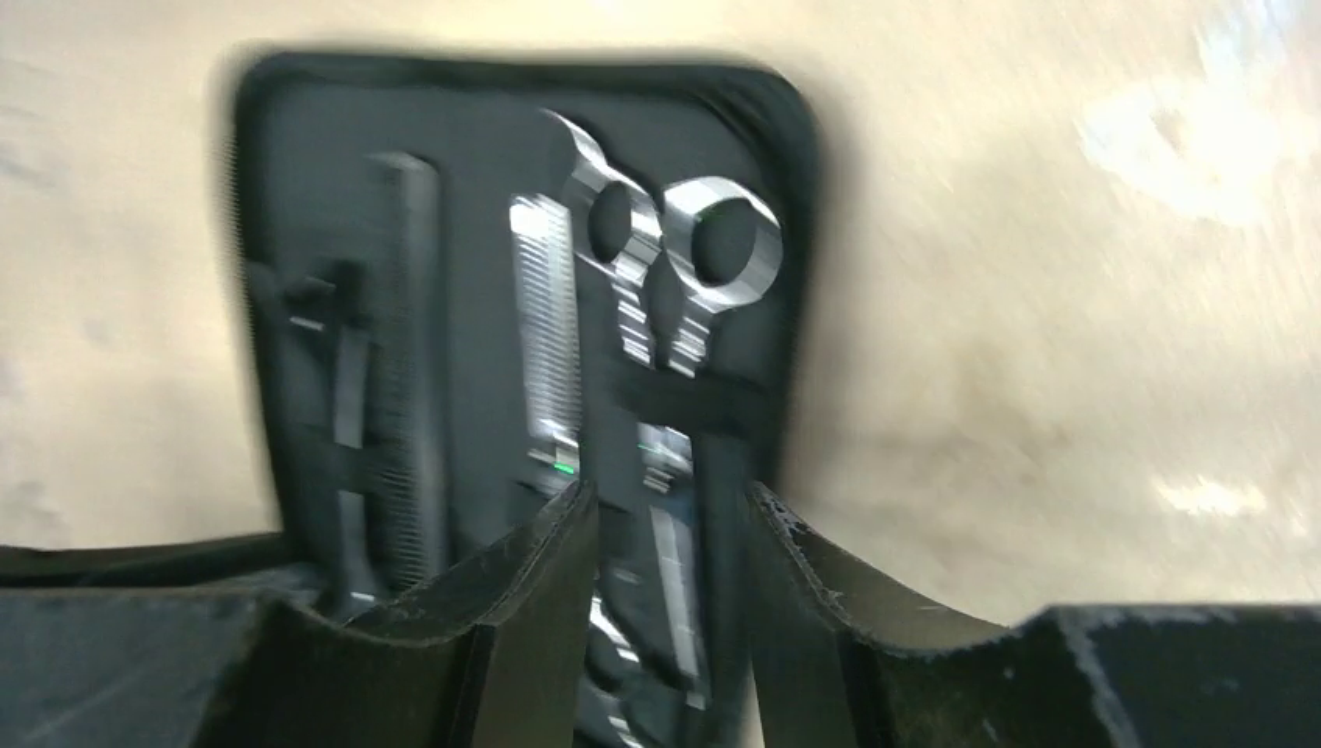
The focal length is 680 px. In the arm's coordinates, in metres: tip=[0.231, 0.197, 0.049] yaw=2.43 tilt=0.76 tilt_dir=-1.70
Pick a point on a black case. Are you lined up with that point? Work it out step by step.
Black case: pixel (686, 120)
Going straight down, the gripper lands at: (715, 467)
Gap right in the image ≈ -0.007 m
Gap up in the image ≈ 0.083 m
Image right, in the arm's axes = (cos(yaw), sin(yaw)) = (cos(2.43), sin(2.43)) = (-0.757, 0.653)
Image up, in the arm's axes = (-sin(yaw), cos(yaw)) = (-0.653, -0.757)
Move = gap right × image right + gap up × image up = -0.007 × (-0.757, 0.653) + 0.083 × (-0.653, -0.757) = (-0.049, -0.067) m
Target = tip + move = (0.231, 0.197) + (-0.049, -0.067) = (0.182, 0.130) m
Distance to move = √((-0.049)² + (-0.067)²) = 0.083 m
Lined up (within 0.02 m)? 0.083 ≥ 0.02, so no
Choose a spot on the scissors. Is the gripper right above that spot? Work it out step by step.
Scissors: pixel (662, 229)
Going straight down, the gripper lands at: (715, 467)
Gap right in the image ≈ -0.013 m
Gap up in the image ≈ 0.058 m
Image right, in the arm's axes = (cos(yaw), sin(yaw)) = (cos(2.43), sin(2.43)) = (-0.757, 0.653)
Image up, in the arm's axes = (-sin(yaw), cos(yaw)) = (-0.653, -0.757)
Move = gap right × image right + gap up × image up = -0.013 × (-0.757, 0.653) + 0.058 × (-0.653, -0.757) = (-0.028, -0.052) m
Target = tip + move = (0.231, 0.197) + (-0.028, -0.052) = (0.203, 0.145) m
Distance to move = √((-0.028)² + (-0.052)²) = 0.059 m
Lined up (within 0.02 m)? 0.059 ≥ 0.02, so no
